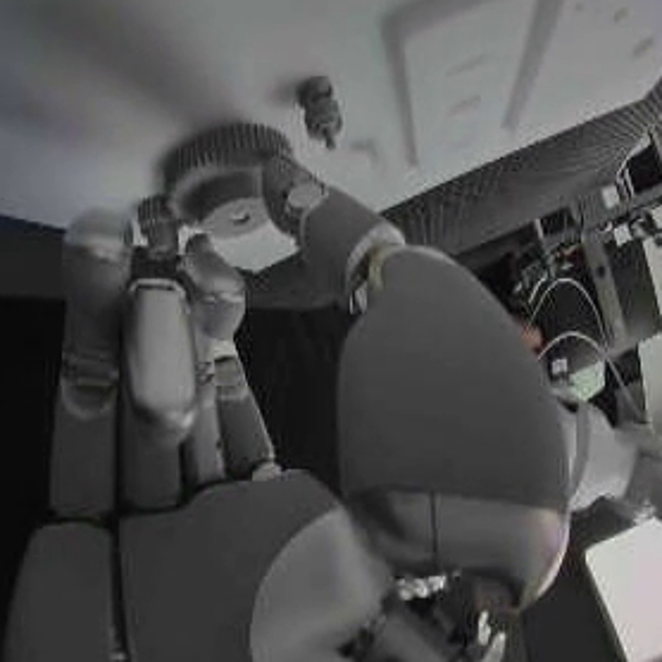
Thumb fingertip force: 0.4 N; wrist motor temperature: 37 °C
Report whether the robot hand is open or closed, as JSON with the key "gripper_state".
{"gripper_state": "closed"}
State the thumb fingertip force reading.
0.4 N
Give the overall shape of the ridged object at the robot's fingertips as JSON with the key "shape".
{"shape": "round"}
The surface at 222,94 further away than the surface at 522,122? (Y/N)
N
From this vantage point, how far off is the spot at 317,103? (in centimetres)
10.0 cm
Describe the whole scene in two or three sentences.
A grey robotic hand with several jointed fingers and a large thumb reaches toward a pale surface, with a ridged, gear-like part at its fingertips. Another small part sits on the surface nearby. On the right, cables and assorted equipment are visible in the background.
